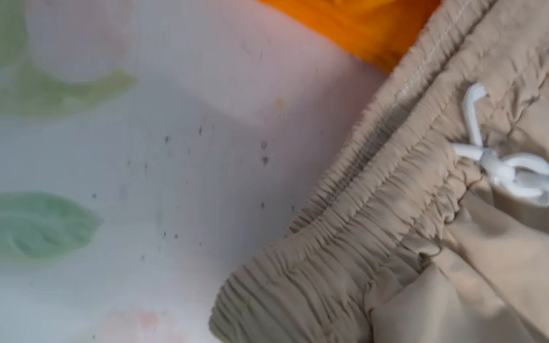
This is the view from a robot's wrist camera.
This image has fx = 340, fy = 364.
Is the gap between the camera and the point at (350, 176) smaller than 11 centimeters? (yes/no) No.
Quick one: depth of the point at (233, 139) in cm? 16.4
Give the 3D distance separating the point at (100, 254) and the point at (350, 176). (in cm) 10.8
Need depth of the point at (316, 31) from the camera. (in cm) 17.5
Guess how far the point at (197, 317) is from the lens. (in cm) 15.2
